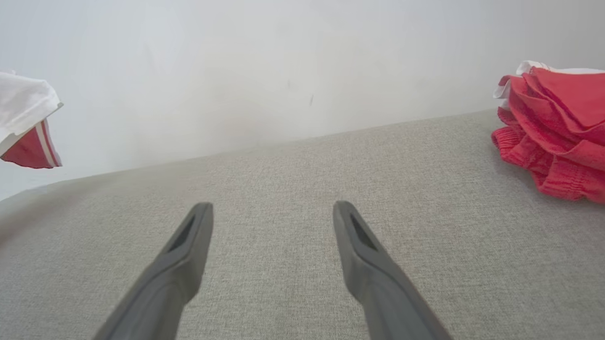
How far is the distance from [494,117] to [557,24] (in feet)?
0.731

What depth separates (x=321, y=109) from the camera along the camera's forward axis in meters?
0.513

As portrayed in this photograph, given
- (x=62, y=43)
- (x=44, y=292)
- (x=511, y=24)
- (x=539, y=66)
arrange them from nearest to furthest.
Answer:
(x=44, y=292) < (x=539, y=66) < (x=511, y=24) < (x=62, y=43)

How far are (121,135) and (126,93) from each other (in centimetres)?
9.4

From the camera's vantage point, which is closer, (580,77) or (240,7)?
(580,77)

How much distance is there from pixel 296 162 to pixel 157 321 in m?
0.262

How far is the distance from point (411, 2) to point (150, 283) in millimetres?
475

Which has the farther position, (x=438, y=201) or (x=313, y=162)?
(x=313, y=162)

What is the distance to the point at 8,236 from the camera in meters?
0.319

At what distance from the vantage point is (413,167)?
265mm

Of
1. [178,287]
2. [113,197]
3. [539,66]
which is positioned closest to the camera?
[178,287]

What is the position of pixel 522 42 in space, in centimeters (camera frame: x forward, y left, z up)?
(43.5, -30.7, 17.9)

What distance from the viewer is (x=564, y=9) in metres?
0.410

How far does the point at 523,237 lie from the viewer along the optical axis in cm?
18.4

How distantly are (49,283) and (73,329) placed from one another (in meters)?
0.070

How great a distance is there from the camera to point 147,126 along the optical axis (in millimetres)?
555

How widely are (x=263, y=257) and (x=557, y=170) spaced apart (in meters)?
0.193

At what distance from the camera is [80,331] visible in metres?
0.185

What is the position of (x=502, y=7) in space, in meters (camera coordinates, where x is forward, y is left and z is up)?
(0.416, -0.268, 0.219)

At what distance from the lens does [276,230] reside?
0.229m

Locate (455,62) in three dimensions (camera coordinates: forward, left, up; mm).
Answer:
(458, -224, 158)

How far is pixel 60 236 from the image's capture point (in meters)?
0.288

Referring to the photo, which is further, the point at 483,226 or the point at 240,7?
the point at 240,7
